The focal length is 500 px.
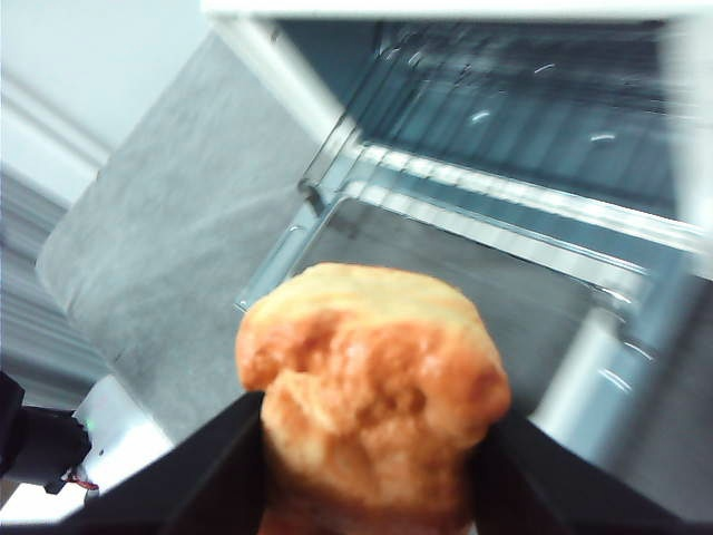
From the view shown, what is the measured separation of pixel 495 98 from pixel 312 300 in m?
0.375

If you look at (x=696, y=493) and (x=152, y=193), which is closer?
(x=696, y=493)

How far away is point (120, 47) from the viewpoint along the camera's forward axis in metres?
1.312

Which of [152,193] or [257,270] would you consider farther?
[152,193]

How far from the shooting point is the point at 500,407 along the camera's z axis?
0.086 m

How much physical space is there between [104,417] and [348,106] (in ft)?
1.244

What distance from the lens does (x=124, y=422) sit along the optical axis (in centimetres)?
47.8

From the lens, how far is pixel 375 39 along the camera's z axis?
1.352ft

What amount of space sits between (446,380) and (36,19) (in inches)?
57.65

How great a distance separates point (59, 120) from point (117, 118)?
5.57 inches

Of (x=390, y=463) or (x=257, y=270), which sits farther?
(x=257, y=270)

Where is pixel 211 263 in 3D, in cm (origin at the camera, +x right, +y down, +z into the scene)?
(-16.3, -0.2, 53.1)

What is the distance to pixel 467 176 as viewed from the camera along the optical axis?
35.5cm

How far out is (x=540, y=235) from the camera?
0.345 metres

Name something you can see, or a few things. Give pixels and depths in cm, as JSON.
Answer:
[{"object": "rounded golden-brown bun", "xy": [373, 407], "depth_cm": 8.2}]

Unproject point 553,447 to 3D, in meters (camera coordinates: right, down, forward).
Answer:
(0.031, 0.030, 0.084)

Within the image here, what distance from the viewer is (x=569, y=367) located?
308 mm

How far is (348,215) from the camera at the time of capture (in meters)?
0.465
